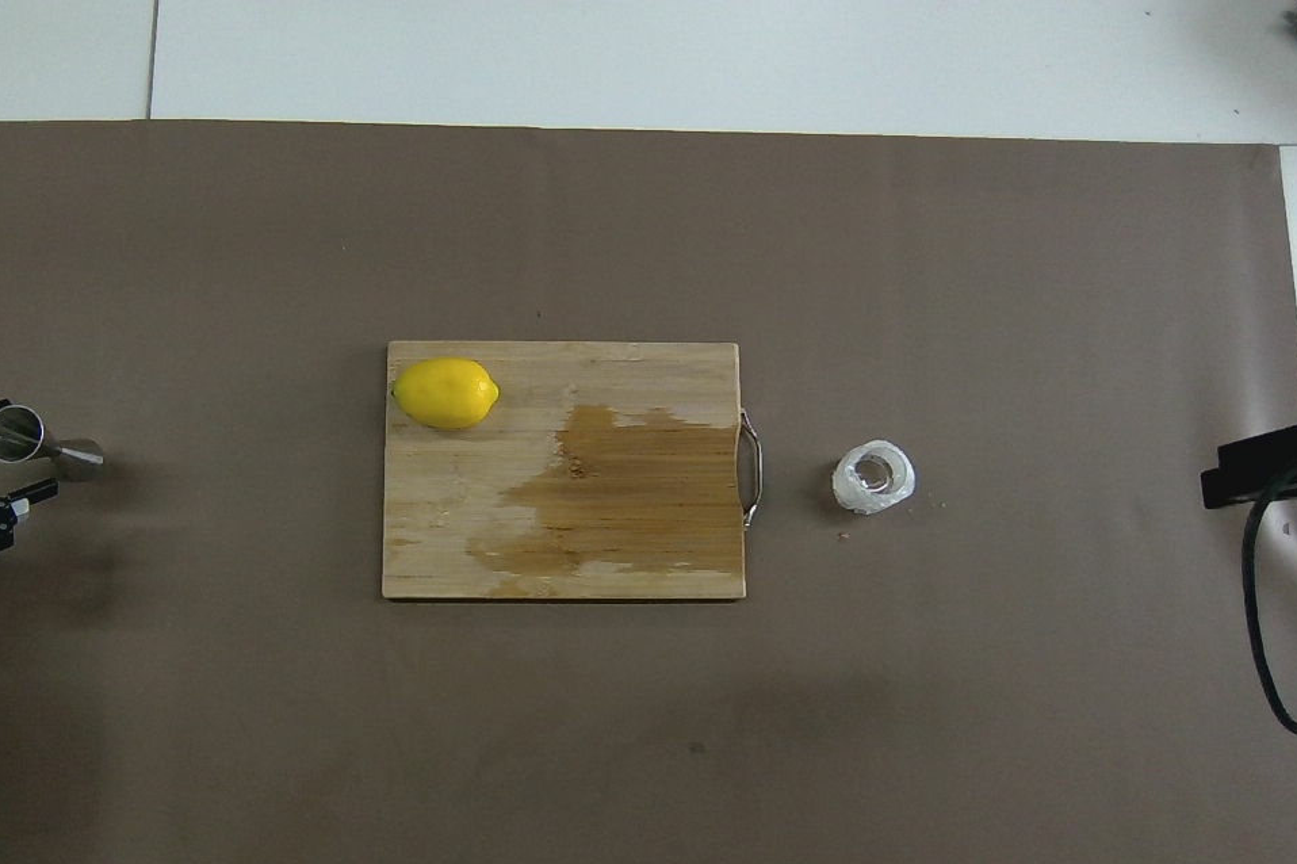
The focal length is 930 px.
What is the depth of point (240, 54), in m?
0.94
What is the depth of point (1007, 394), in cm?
89.5
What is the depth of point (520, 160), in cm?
92.5
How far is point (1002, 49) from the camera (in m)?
0.96
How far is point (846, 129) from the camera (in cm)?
93.8
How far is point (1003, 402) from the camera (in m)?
0.90
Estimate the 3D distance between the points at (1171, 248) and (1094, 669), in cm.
42.7
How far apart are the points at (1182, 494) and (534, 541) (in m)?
0.62
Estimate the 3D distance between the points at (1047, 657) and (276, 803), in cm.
72.2
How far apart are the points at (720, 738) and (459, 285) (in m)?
0.50
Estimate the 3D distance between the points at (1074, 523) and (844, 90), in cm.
48.7
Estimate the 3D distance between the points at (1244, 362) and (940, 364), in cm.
29.4
